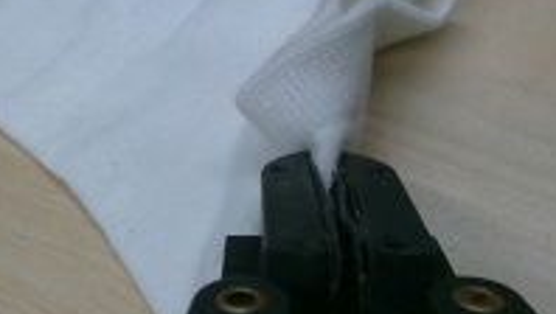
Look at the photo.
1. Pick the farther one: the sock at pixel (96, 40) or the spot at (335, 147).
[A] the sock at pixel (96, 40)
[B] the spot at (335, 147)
A
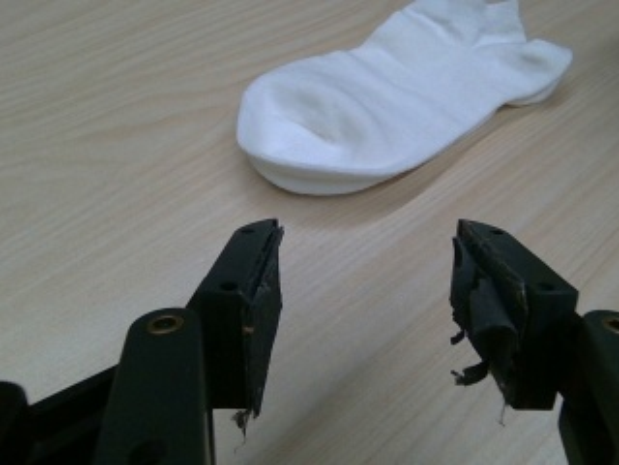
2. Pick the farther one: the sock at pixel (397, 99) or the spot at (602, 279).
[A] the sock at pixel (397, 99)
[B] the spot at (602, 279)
A
